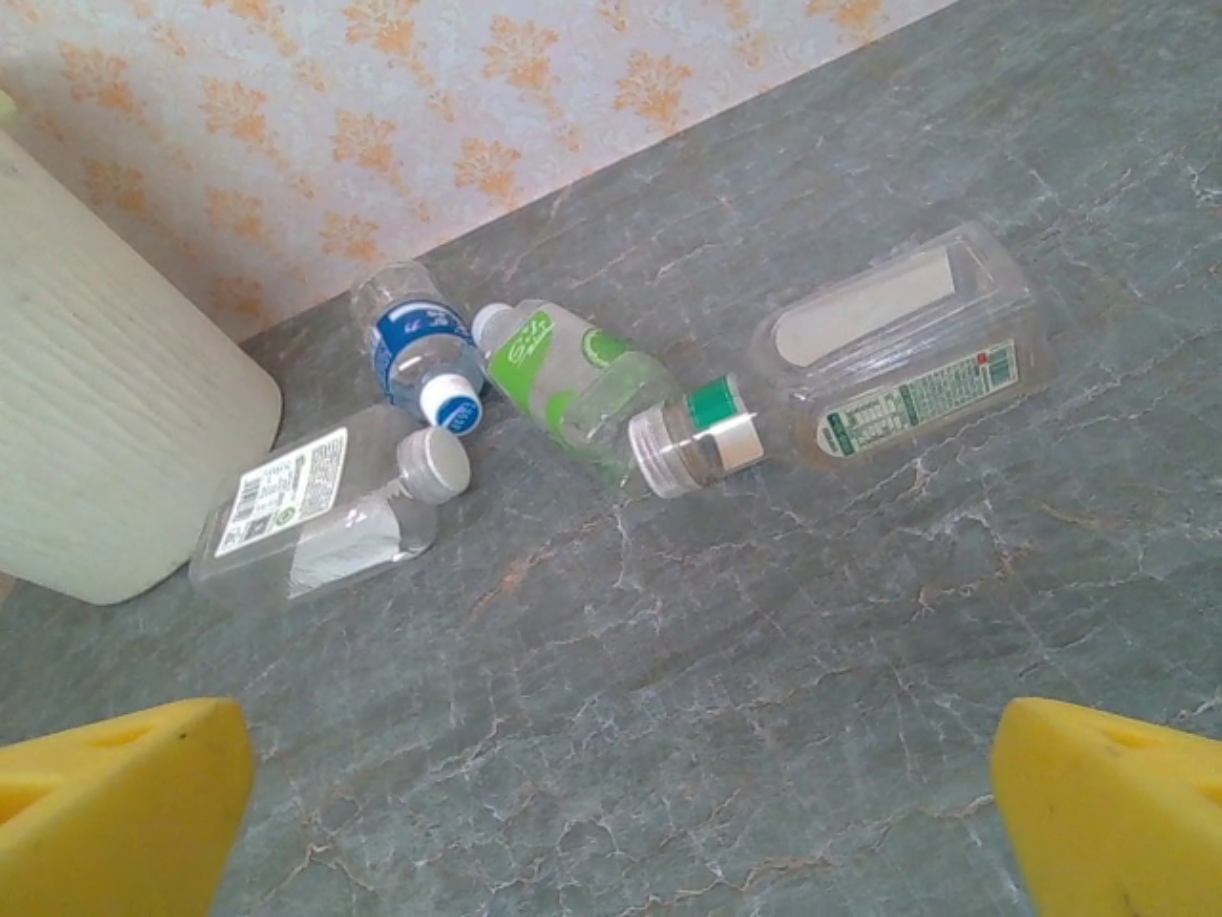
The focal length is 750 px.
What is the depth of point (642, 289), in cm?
45.7
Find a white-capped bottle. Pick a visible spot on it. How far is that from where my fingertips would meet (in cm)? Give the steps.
Where the fingertips would meet: pixel (621, 733), depth ≈ 9.3 cm
White-capped bottle: pixel (417, 339), depth ≈ 42.8 cm
Forward = object depth − fingertip depth = 42.8 − 9.3 = 33.5 cm
Right of the fingertips ≈ -11.6 cm
Down from the fingertips ≈ -10.0 cm
Total distance = √(forward² + right² + down²) = √(33.5² + (-11.6)² + (-10.0)²) = 36.8 cm
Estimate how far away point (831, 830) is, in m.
0.242
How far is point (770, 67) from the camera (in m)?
0.514
